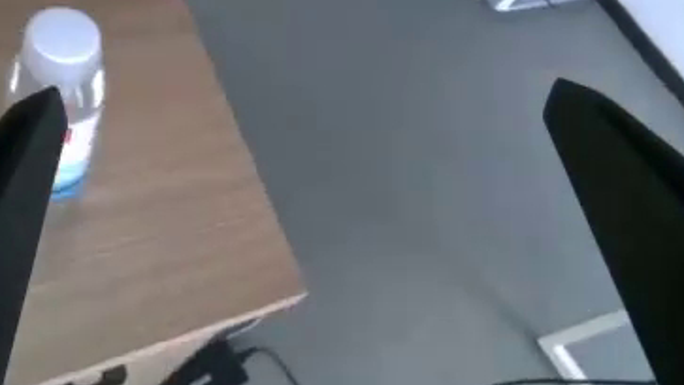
Estimate depth: the spot at pixel [511, 17]. Measure in m. Roughly is fine. Number only.
=> 2.2
Estimate depth: the spot at pixel [447, 106]. Measure in m. Roughly is fine. Number only.
=> 1.9
Estimate depth: the spot at pixel [159, 99]. Measure in m. Roughly is fine. Number only.
=> 0.5
Estimate depth: the spot at pixel [227, 136]. Measure in m. Roughly is fine. Number only.
=> 0.6
